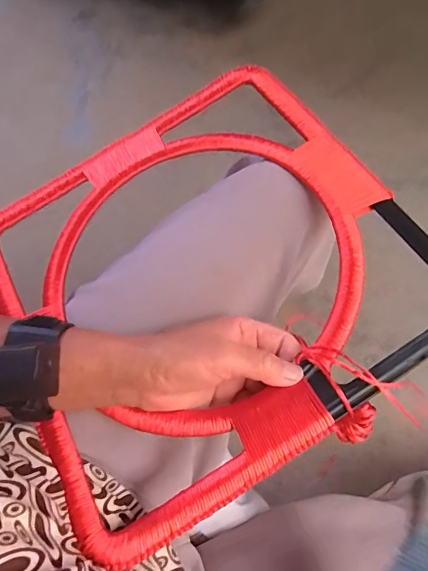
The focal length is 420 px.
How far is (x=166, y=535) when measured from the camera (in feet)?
0.90

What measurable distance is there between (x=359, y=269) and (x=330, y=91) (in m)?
0.86

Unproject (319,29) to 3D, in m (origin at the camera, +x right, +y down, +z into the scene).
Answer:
(0.280, -0.676, 1.094)

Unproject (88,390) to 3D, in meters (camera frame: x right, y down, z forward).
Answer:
(-0.087, 0.073, 0.294)

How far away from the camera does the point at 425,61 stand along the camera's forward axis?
1.16m

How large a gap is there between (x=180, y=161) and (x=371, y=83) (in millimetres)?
923

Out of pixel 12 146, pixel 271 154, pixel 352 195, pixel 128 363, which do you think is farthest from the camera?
pixel 12 146

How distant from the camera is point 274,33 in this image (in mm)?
1125

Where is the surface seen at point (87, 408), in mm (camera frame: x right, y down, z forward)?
(-91, 88, 305)

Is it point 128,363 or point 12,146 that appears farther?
point 12,146

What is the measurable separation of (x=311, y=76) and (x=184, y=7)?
473 millimetres

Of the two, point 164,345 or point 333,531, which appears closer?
point 164,345

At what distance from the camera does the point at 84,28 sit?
1270 mm

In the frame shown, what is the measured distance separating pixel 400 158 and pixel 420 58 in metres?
0.39

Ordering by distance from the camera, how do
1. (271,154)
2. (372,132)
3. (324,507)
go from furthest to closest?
(372,132), (324,507), (271,154)

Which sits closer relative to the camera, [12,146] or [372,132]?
[372,132]

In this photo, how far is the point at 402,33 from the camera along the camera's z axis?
1.16 metres

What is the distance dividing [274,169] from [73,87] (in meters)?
1.07

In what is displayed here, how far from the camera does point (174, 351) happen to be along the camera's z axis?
282mm

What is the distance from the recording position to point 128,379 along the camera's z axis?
288 millimetres

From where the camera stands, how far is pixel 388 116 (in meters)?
1.05

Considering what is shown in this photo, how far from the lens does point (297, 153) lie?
0.38 m

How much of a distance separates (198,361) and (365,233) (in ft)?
2.54
